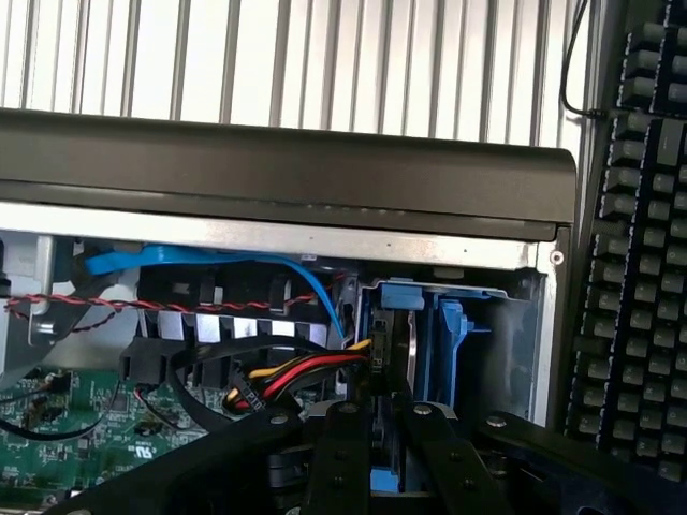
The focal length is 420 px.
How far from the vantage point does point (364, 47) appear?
1.082 ft

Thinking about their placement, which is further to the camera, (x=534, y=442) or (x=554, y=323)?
(x=554, y=323)

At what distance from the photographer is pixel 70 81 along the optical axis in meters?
0.33

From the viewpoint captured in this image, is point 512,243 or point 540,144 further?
point 540,144

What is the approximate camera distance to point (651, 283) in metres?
0.29

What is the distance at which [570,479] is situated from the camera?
82mm

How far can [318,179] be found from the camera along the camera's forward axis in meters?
0.15

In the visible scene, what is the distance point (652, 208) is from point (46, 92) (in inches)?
18.26

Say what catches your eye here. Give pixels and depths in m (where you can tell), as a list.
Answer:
- dark keyboard (632, 237): 0.293 m
- disk (390, 370)
- blue cable (215, 260)

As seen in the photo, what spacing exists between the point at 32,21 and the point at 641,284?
501mm

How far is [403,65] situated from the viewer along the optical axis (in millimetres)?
329

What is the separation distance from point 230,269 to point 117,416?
0.584 feet

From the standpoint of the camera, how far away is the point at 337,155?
0.508 ft

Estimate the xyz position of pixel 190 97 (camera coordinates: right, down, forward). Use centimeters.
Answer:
(-12.1, -13.1, 33.2)

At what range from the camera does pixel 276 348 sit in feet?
0.76

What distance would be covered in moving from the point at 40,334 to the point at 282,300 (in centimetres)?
10.4

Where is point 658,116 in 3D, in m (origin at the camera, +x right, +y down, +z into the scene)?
(0.221, -0.102, 0.293)

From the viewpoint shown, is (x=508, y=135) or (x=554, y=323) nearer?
(x=554, y=323)
